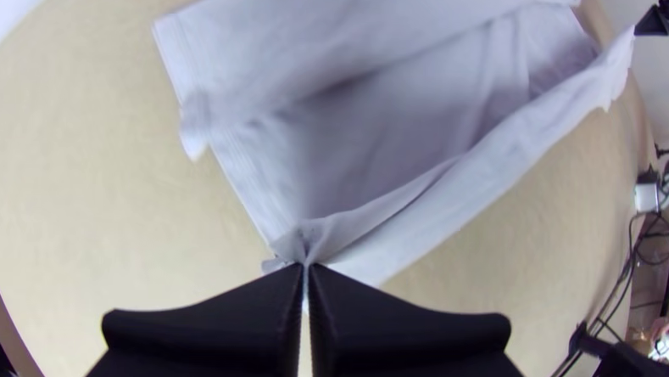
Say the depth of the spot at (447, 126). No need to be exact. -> 9 inches.
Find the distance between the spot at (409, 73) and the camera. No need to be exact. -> 9 inches.
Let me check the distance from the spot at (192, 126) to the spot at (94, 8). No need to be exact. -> 7 inches.
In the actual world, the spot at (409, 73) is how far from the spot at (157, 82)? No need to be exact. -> 8 inches.
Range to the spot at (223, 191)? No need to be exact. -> 8 inches.
